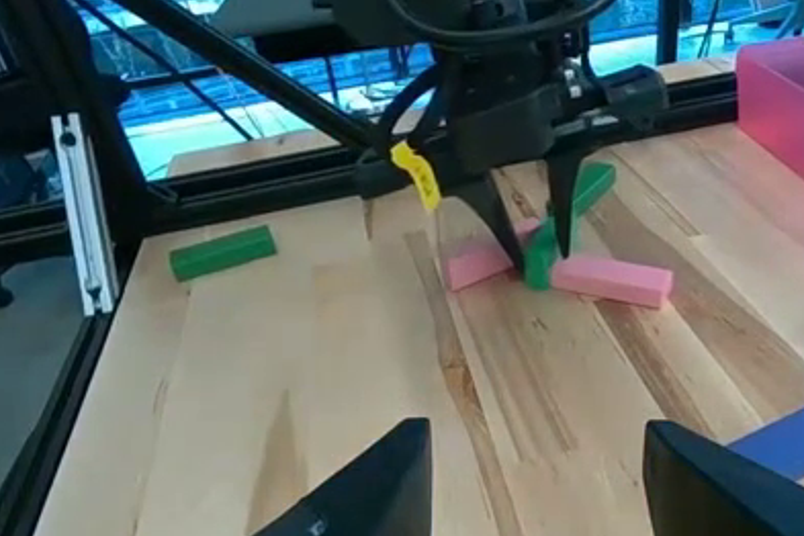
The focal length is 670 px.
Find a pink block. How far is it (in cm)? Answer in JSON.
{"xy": [608, 279], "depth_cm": 41.5}
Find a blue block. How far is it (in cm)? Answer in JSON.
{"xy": [798, 444], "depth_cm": 29.9}
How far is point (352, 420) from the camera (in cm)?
35.9
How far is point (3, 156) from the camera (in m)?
2.071
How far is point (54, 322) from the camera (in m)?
2.036
